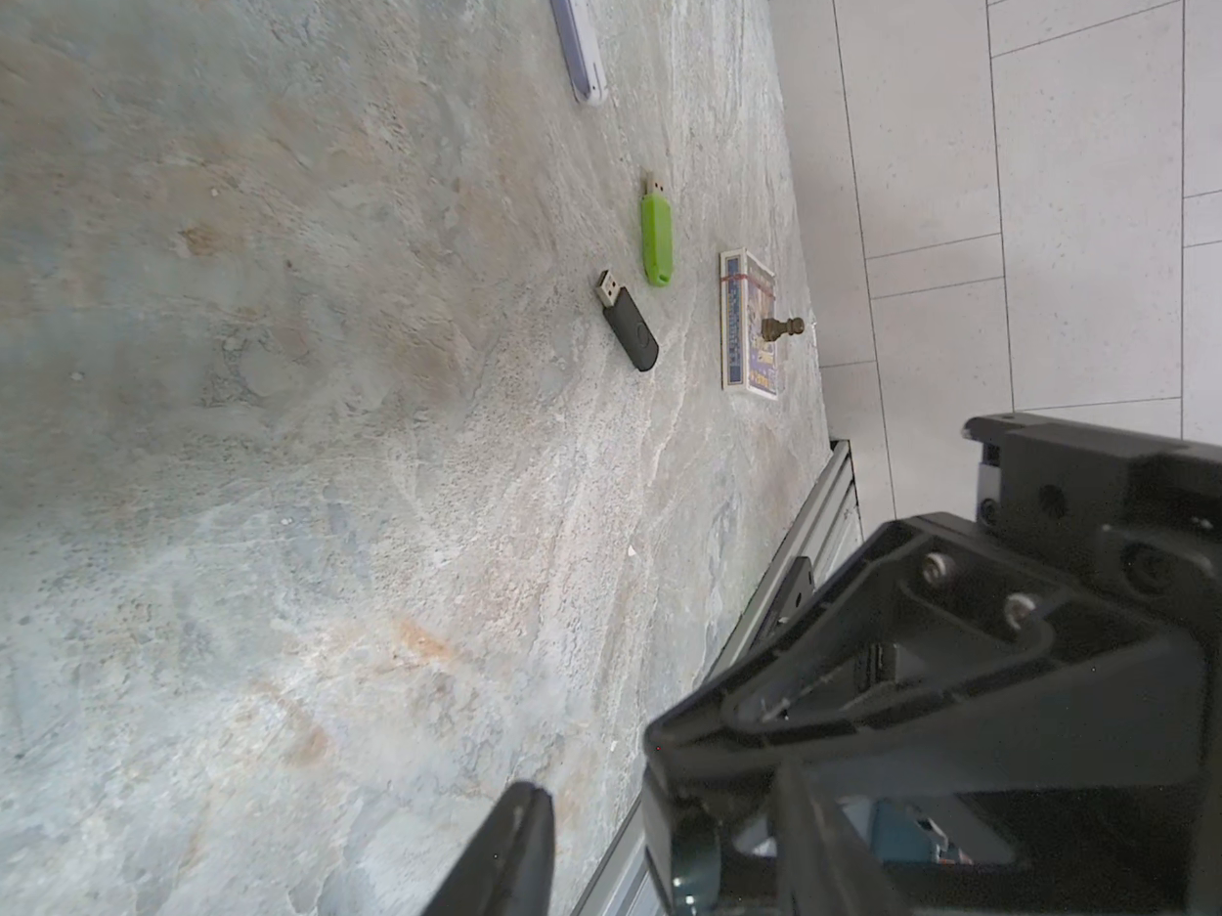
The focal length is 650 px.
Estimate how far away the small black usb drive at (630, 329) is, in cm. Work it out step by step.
Real size: about 5.0 cm
Edge pixels: (600, 274), (651, 367)
Size in the image = sqrt((651 - 600)^2 + (367 - 274)^2) = 106 px
Depth = focal length * real size / size in the image = 650 * 5.0 / 106 = 30.7 cm
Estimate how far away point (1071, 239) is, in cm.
58.0
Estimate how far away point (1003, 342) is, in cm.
62.8
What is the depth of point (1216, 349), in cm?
56.6
